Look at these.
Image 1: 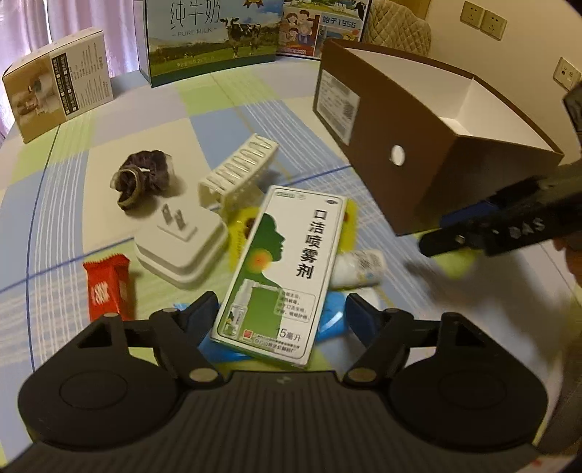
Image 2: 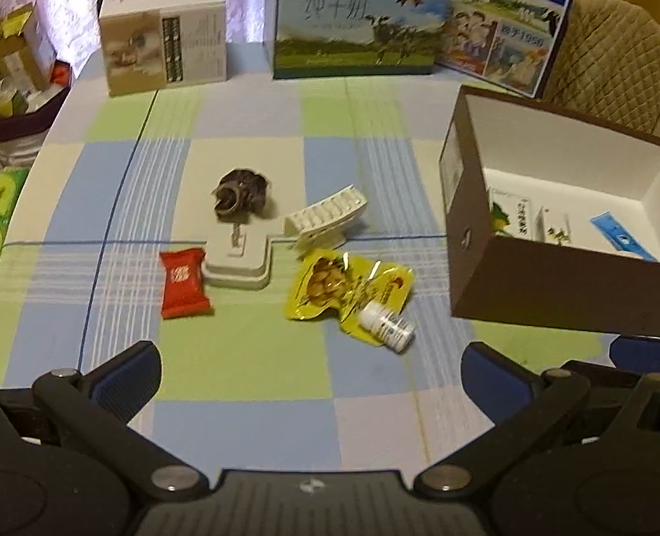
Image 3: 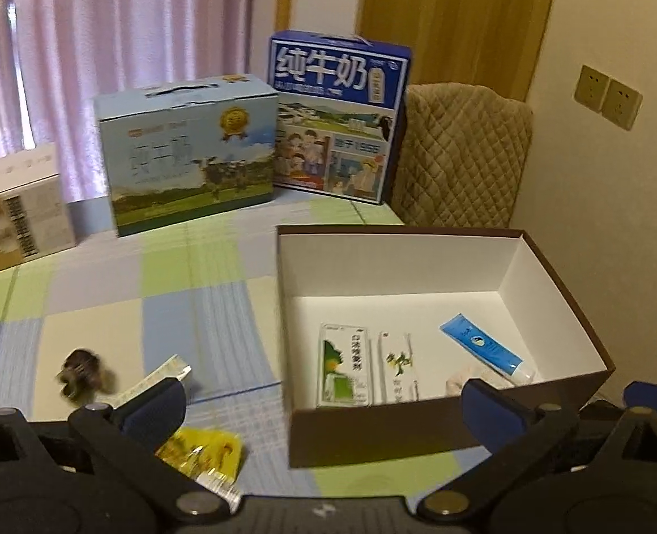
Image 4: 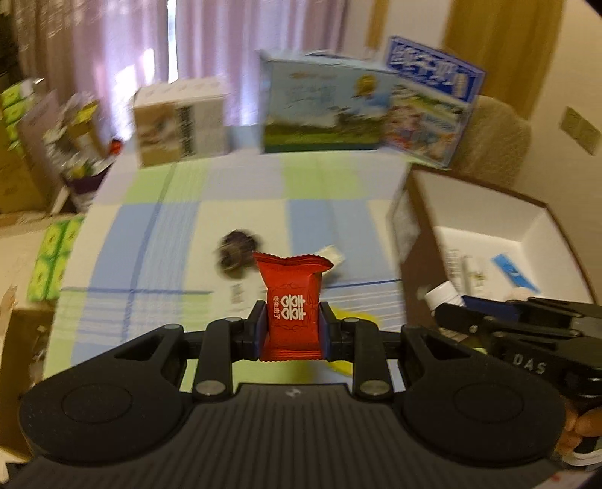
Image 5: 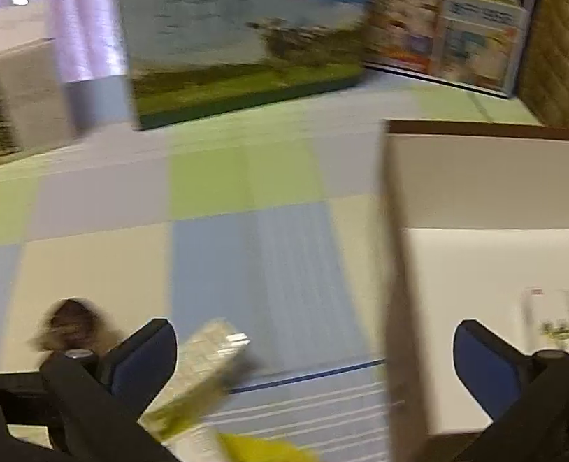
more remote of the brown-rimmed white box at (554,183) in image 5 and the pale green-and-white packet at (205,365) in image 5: the brown-rimmed white box
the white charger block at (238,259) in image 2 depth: 43cm
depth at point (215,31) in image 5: 51cm
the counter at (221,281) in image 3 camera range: 58cm
